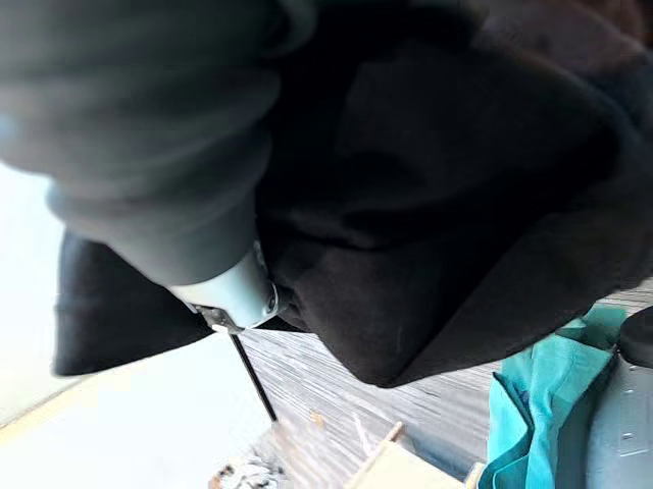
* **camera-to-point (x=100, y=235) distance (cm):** 7.8
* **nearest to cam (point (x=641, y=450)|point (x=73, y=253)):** point (x=73, y=253)
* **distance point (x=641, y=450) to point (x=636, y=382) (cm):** 4.8
